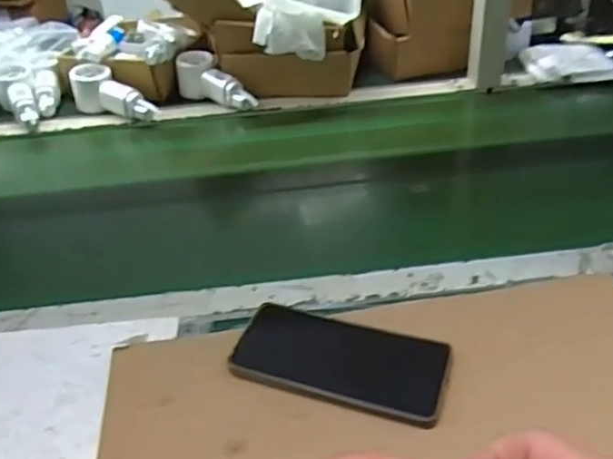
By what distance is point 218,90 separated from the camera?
0.90 meters

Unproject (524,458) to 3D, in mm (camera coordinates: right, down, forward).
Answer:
(98, 104, 269)

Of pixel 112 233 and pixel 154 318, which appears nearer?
pixel 154 318

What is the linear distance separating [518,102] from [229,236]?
22.03 inches

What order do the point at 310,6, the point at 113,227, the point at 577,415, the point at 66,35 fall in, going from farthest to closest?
the point at 113,227 > the point at 66,35 > the point at 310,6 > the point at 577,415

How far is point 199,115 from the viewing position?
0.93 meters

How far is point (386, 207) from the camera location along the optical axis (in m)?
1.16

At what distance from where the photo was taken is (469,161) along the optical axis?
44.56 inches

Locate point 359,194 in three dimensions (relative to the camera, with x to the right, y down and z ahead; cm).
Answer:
(10.0, -6.7, 113.7)

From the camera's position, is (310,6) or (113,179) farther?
(113,179)

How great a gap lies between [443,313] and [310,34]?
49.5 centimetres

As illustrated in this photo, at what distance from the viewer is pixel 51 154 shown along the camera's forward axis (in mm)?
955

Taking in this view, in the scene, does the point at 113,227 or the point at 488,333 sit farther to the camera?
the point at 113,227

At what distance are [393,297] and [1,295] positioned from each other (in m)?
0.94

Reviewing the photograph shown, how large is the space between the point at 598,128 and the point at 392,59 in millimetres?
366

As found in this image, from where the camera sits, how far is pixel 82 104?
93.6 cm

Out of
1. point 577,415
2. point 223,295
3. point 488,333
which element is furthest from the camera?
point 223,295

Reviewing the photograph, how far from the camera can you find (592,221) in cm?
116.9

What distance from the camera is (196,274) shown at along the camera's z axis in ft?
3.83

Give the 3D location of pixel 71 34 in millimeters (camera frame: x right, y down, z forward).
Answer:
(-384, -319, 975)

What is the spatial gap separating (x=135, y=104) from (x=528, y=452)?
0.77 m

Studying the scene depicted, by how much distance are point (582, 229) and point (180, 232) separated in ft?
2.57

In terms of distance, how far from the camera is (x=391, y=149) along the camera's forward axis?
1.01 meters
